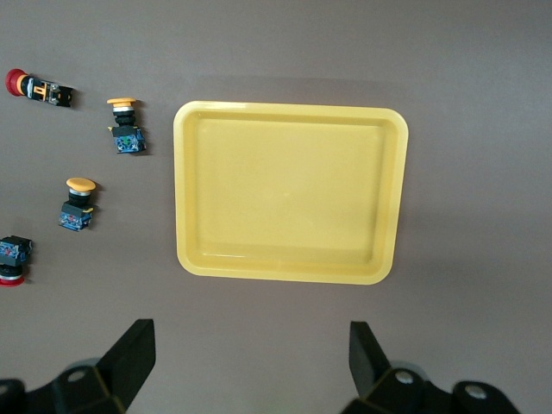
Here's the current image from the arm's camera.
### Is the yellow tray at (288,189)'s width under 8 inches?
(A) No (B) Yes
(A)

### How far into the scene is the yellow tray at (288,189), counting from the camera?
(A) 32 inches (B) 21 inches (C) 13 inches
(B)

